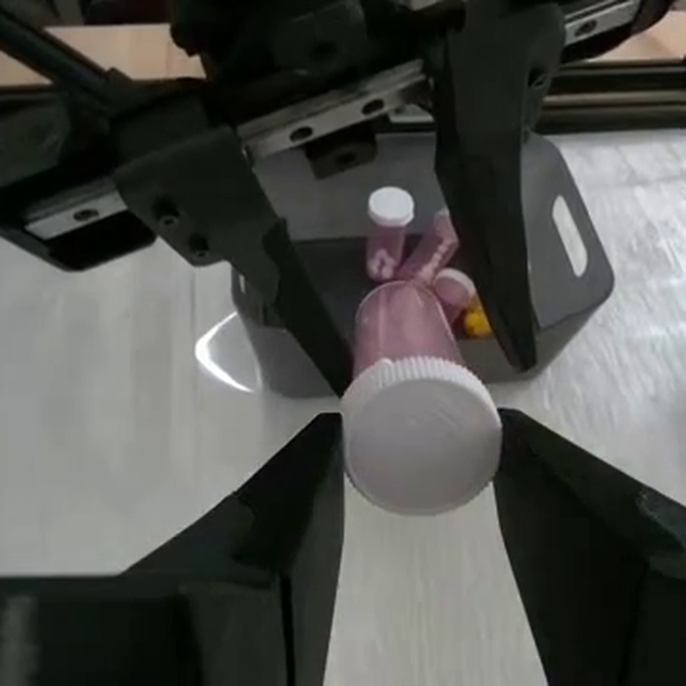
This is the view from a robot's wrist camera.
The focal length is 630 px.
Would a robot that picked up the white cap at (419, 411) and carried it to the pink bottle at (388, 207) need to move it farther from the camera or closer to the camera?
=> farther
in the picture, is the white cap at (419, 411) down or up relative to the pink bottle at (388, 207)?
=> down
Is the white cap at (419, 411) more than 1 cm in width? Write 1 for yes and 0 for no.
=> 1
